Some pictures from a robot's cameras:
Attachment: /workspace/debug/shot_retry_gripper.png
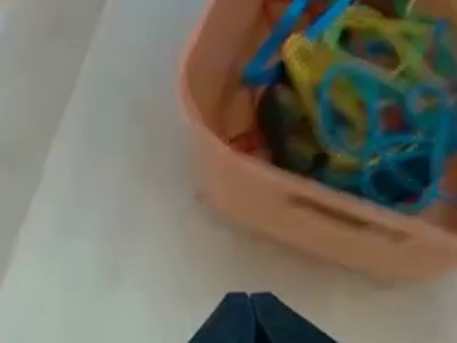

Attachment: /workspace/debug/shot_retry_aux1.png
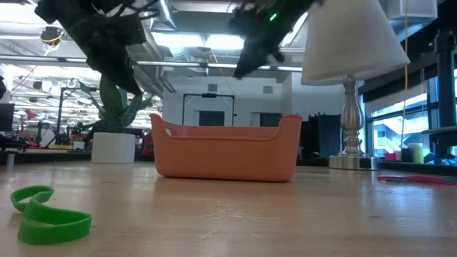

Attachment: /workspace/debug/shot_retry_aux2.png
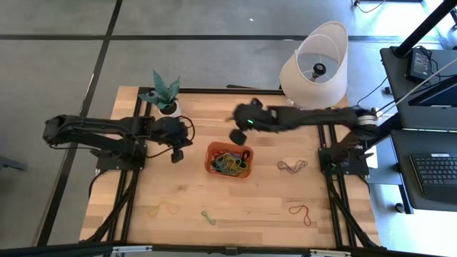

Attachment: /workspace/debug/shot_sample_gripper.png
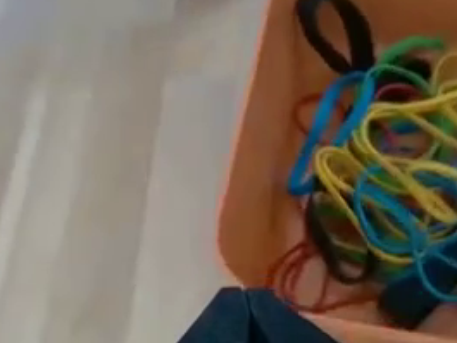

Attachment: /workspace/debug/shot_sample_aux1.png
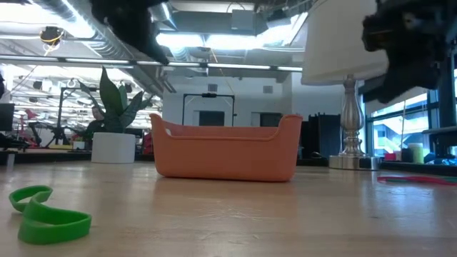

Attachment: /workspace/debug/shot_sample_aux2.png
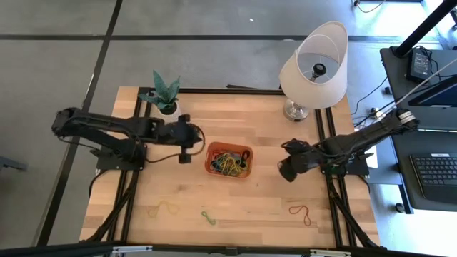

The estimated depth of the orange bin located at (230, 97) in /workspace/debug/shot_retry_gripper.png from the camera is 27.5 cm.
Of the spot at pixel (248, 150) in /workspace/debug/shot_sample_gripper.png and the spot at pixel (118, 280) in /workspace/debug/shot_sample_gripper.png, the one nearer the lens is the spot at pixel (248, 150) in /workspace/debug/shot_sample_gripper.png.
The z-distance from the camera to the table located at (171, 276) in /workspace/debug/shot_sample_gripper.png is 29.5 cm.
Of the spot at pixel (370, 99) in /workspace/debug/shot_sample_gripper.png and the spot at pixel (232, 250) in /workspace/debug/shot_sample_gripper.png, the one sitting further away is the spot at pixel (370, 99) in /workspace/debug/shot_sample_gripper.png.
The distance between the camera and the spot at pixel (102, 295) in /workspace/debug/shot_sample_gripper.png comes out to 29.6 cm.
